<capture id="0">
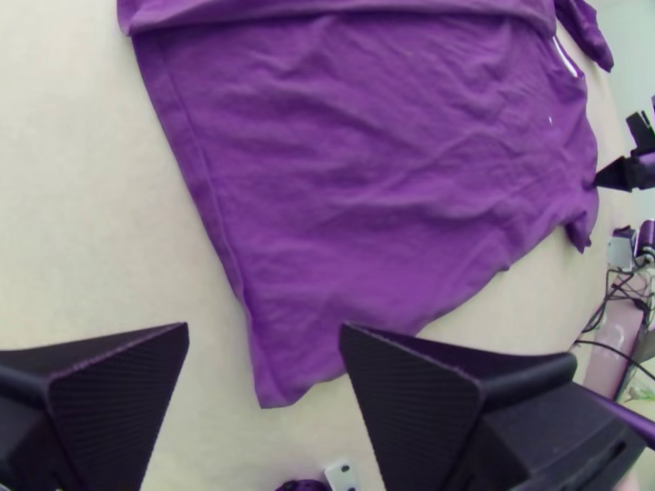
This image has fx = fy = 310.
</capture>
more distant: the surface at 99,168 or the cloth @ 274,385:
The cloth @ 274,385.
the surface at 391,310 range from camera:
23 centimeters.
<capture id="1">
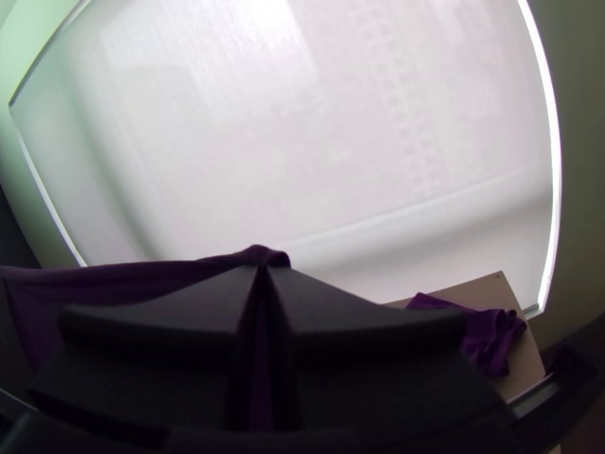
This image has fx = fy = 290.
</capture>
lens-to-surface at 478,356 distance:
45 centimeters.
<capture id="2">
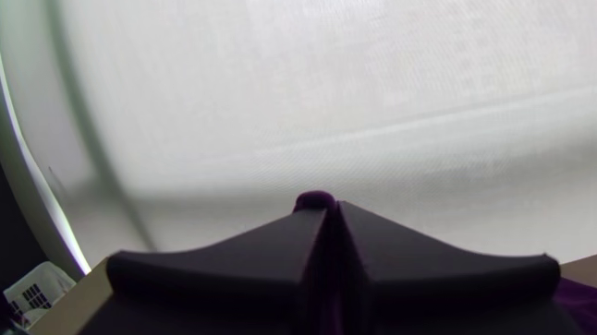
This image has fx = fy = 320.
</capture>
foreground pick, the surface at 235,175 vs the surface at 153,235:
The surface at 235,175.
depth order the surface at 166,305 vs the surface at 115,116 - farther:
The surface at 115,116.
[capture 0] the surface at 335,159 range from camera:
20 centimeters.
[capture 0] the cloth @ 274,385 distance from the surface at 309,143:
16 centimeters.
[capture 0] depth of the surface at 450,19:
23 centimeters.
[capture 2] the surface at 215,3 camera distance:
41 centimeters.
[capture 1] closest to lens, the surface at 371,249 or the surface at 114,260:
The surface at 371,249.
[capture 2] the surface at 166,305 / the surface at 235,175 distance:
50 centimeters.
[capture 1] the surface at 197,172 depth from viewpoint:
78 centimeters.
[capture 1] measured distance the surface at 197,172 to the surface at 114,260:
63 centimeters.
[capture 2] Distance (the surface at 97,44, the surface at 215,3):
32 centimeters.
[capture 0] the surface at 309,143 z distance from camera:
19 centimeters.
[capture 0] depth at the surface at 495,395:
5 centimeters.
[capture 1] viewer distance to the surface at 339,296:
6 centimeters.
